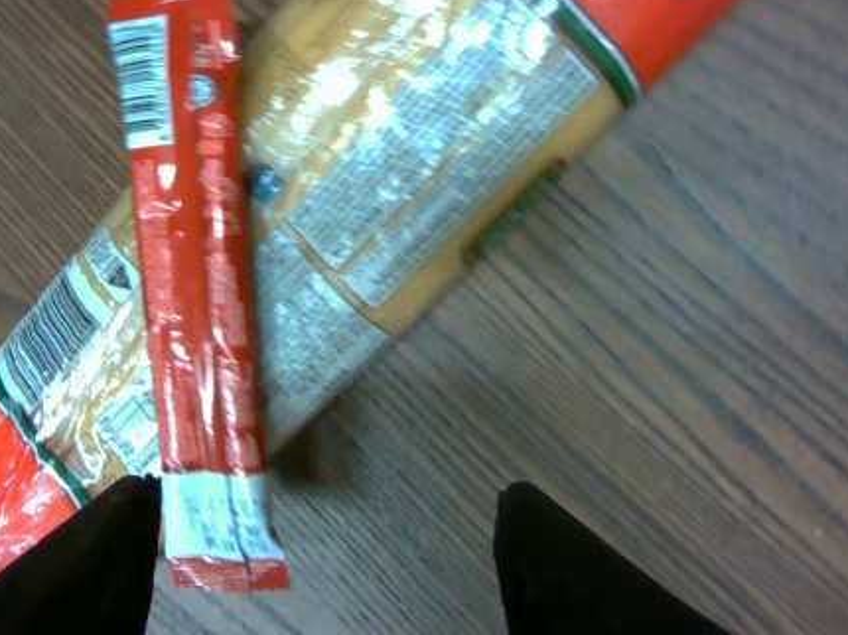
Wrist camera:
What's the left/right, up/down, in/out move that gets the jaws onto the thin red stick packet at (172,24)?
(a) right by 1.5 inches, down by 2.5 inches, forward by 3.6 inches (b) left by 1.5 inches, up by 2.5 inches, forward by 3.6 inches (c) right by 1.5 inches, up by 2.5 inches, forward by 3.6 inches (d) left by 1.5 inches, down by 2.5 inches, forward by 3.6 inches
(b) left by 1.5 inches, up by 2.5 inches, forward by 3.6 inches
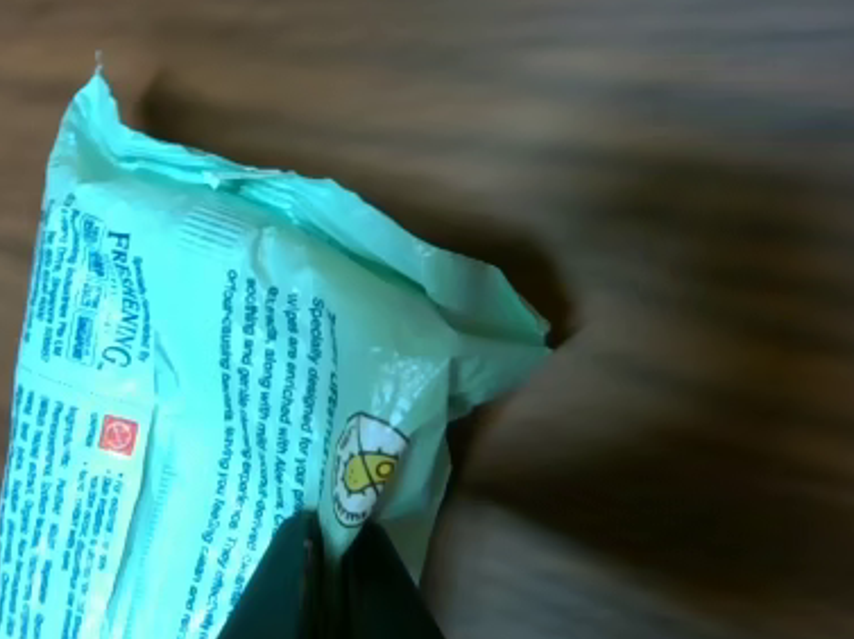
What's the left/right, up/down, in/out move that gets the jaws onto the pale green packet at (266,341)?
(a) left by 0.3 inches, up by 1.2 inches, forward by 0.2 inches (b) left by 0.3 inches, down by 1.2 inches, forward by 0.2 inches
(a) left by 0.3 inches, up by 1.2 inches, forward by 0.2 inches
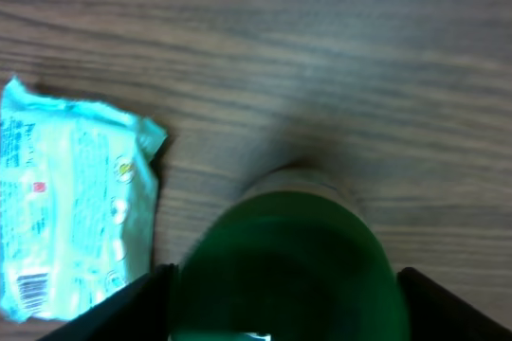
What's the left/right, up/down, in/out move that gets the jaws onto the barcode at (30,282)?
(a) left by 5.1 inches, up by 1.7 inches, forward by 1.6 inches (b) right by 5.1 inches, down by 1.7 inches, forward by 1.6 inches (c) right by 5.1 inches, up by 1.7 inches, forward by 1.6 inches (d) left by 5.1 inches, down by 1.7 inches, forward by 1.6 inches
(d) left by 5.1 inches, down by 1.7 inches, forward by 1.6 inches
